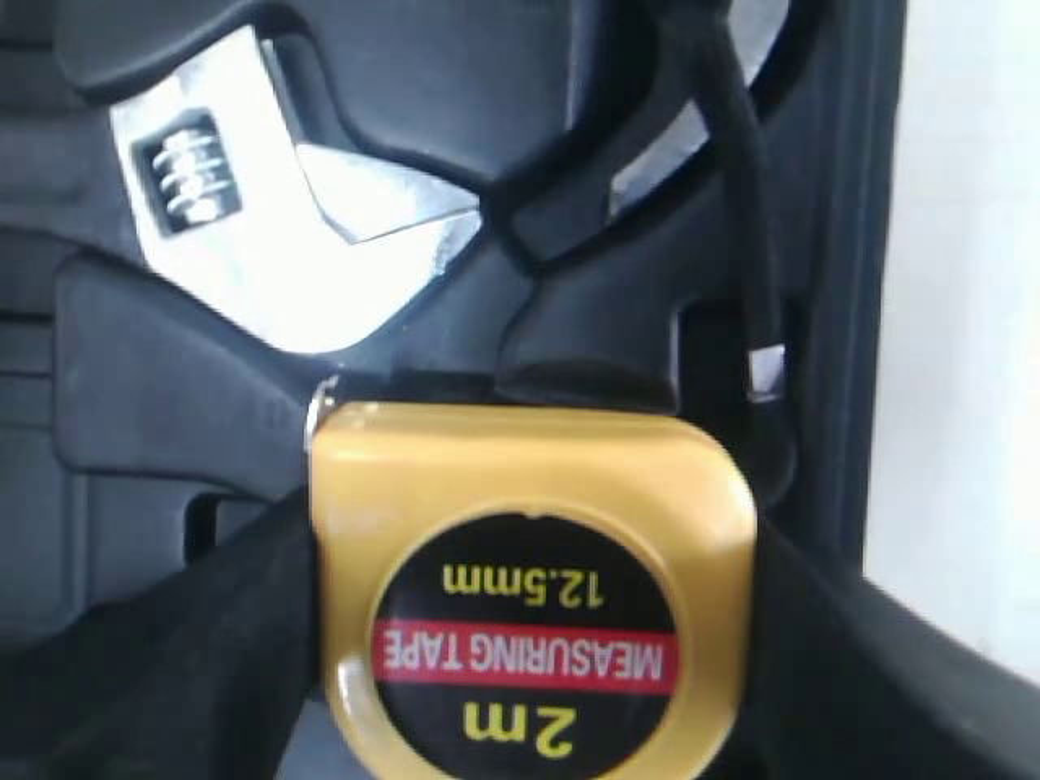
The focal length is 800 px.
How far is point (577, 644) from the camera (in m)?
0.101
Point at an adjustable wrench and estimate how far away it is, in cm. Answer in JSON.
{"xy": [246, 213], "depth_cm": 11.4}
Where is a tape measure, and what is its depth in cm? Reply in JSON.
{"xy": [528, 603], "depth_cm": 9.6}
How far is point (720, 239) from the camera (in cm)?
11.0
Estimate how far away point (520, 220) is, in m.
0.119
